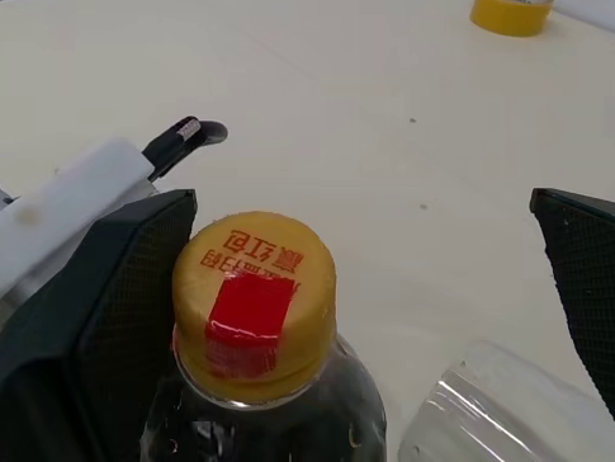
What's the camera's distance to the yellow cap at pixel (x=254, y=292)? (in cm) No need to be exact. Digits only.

8

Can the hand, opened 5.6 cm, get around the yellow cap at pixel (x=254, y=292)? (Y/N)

Y

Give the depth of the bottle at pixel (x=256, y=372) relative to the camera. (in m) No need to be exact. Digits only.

0.08

